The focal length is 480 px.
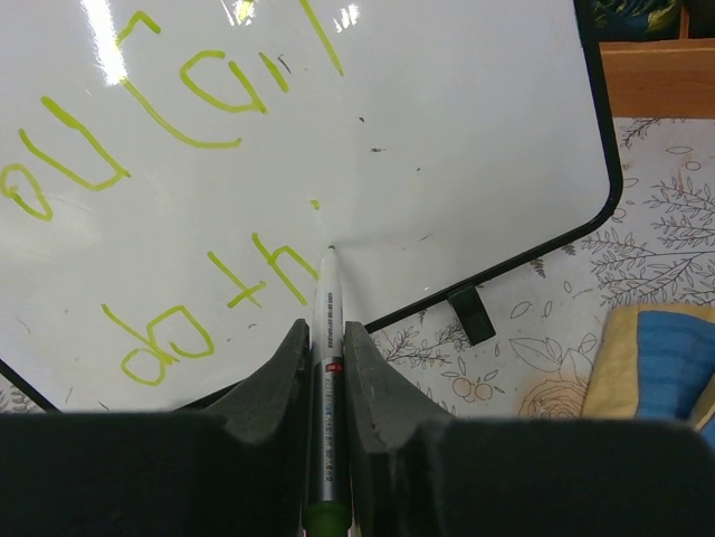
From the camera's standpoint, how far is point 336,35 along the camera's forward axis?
0.176 m

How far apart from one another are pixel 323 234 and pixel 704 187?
0.645 feet

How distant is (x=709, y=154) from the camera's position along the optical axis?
25.8 cm

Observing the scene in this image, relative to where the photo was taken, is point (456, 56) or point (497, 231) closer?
point (456, 56)

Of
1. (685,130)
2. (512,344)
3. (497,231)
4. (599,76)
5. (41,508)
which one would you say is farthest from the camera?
(685,130)

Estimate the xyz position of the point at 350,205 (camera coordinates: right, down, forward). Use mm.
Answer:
(-3, -27, 210)

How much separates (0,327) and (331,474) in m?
0.204

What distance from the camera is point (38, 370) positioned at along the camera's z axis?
23.2cm

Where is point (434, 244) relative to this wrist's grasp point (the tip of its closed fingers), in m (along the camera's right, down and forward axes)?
(0.043, -0.031, 0.075)

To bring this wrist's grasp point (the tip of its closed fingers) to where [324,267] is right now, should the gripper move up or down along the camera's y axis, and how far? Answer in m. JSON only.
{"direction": "up", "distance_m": 0.020}

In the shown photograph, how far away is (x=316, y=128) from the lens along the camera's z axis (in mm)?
192

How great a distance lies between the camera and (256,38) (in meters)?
0.173

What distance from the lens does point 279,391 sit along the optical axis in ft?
0.296

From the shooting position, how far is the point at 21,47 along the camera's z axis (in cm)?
16.3

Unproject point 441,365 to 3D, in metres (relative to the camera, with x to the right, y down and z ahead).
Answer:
(0.043, 0.050, 0.251)

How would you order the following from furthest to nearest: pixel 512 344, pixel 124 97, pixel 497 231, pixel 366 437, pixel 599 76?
1. pixel 512 344
2. pixel 497 231
3. pixel 599 76
4. pixel 124 97
5. pixel 366 437

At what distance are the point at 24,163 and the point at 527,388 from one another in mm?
242

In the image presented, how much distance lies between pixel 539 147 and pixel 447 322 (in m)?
0.099

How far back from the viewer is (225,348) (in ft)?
0.777

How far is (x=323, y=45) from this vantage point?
0.581ft

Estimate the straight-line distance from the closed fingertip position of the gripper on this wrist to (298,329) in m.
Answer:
0.017

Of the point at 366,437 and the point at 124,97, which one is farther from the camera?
the point at 124,97

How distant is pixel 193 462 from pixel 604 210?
0.761ft

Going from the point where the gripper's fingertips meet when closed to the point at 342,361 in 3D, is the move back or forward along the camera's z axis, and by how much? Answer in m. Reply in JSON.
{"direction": "back", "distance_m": 0.025}

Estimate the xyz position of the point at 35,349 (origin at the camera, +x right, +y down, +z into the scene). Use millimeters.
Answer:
(-157, 40, 226)

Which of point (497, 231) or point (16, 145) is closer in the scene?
point (16, 145)

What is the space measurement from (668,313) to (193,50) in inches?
8.80
